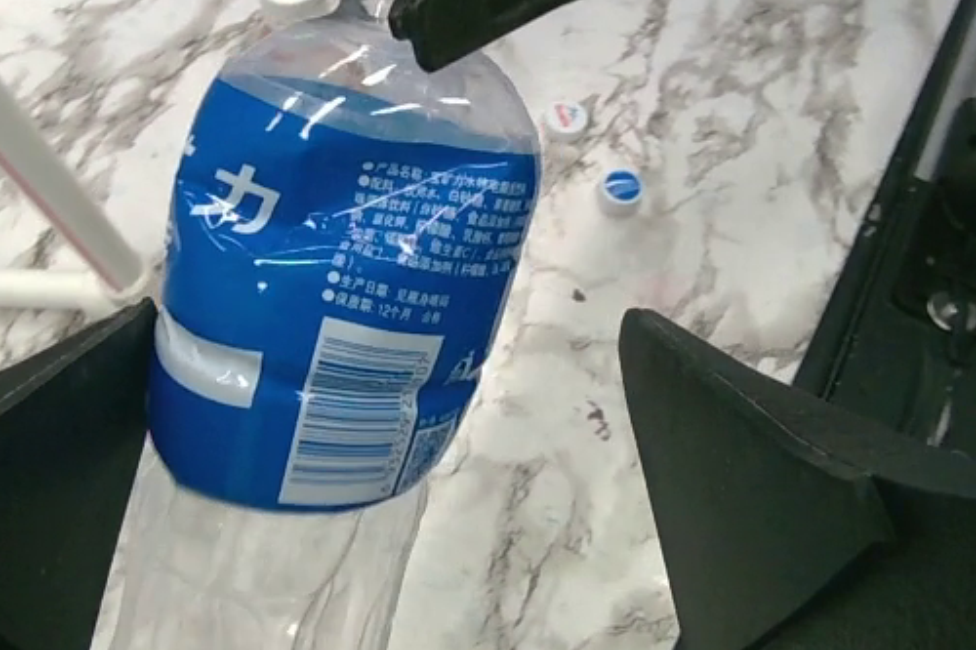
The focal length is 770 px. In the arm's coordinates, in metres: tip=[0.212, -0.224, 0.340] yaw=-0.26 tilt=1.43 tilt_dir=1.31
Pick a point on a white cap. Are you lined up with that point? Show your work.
White cap: at (621, 190)
Spot straight below the gripper: (391, 325)
Gap right in the picture ≈ 0.142 m
Gap up in the picture ≈ 0.242 m
Picture right, in the arm's axes = (cos(yaw), sin(yaw)) = (cos(-0.26), sin(-0.26)) = (0.966, -0.257)
Picture up, in the arm's axes = (-sin(yaw), cos(yaw)) = (0.257, 0.966)
Move = gap right * picture right + gap up * picture up = 0.142 * (0.966, -0.257) + 0.242 * (0.257, 0.966) = (0.199, 0.197) m
New position = tip + move = (0.212, -0.224) + (0.199, 0.197) = (0.411, -0.027) m
Length of the move = sqrt(0.199^2 + 0.197^2) = 0.280 m
Lined up (within 0.02 m)? 0.280 >= 0.02, so no
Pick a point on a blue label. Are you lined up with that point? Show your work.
Blue label: at (344, 262)
Spot straight below the gripper: (391, 325)
Gap right in the picture ≈ -0.006 m
Gap up in the picture ≈ -0.003 m
Picture right, in the arm's axes = (cos(yaw), sin(yaw)) = (cos(-0.26), sin(-0.26)) = (0.966, -0.257)
Picture up, in the arm's axes = (-sin(yaw), cos(yaw)) = (0.257, 0.966)
Move = gap right * picture right + gap up * picture up = -0.006 * (0.966, -0.257) + (-0.003) * (0.257, 0.966) = (-0.007, -0.001) m
New position = tip + move = (0.212, -0.224) + (-0.007, -0.001) = (0.205, -0.225) m
Length of the move = sqrt((-0.007)^2 + (-0.001)^2) = 0.007 m
Lined up (within 0.02 m)? 0.007 < 0.02, so yes
